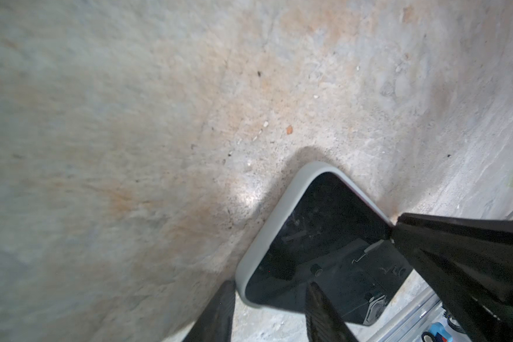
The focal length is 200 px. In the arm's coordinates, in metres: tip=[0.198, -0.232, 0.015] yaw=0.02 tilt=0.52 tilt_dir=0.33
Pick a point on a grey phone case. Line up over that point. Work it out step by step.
Grey phone case: at (264, 240)
Spot straight below the gripper: (267, 290)
Offset right in the picture ≈ 0.000 m
Offset up in the picture ≈ 0.025 m
Picture right, in the arm's axes = (cos(yaw), sin(yaw)) = (cos(0.02), sin(0.02)) = (1.000, 0.020)
Picture up, in the arm's axes = (-sin(yaw), cos(yaw)) = (-0.020, 1.000)
Move = offset right × picture right + offset up × picture up = 0.000 × (1.000, 0.020) + 0.025 × (-0.020, 1.000) = (-0.001, 0.025) m
Target = tip + move = (0.198, -0.232) + (-0.001, 0.025) = (0.197, -0.207) m
Length of the move = √((-0.001)² + 0.025²) = 0.025 m
Lined up before moving (within 0.02 m)? 0.025 ≥ 0.02, so no
